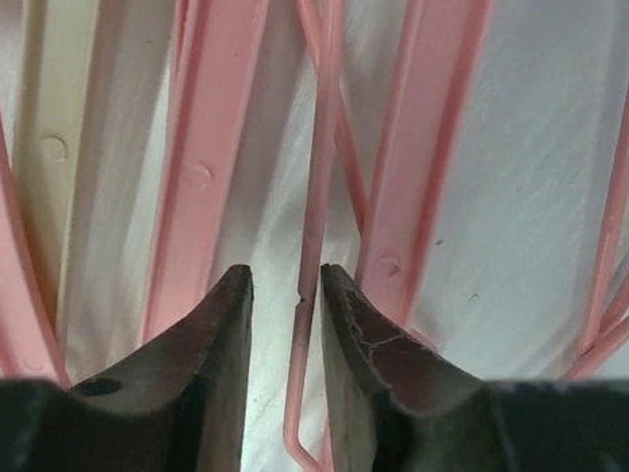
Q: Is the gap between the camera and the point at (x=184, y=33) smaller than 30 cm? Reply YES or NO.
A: YES.
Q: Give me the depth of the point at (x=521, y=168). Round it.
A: The depth is 15 cm.
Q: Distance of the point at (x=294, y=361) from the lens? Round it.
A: 18 cm or so.
